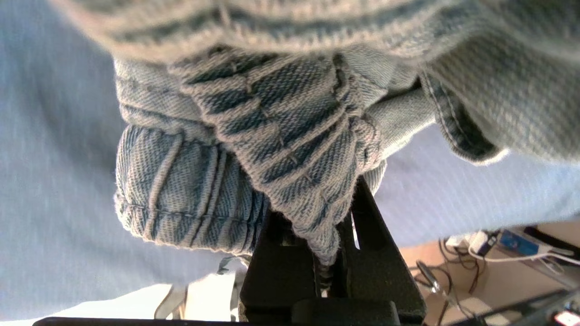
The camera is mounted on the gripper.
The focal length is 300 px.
### Range to point <42, 224> (m)?
0.119

### Range to point <560, 171> (m)?
0.285

### Range to point <38, 200> (m)?
0.113

### Range to point <452, 173> (m)?
0.222

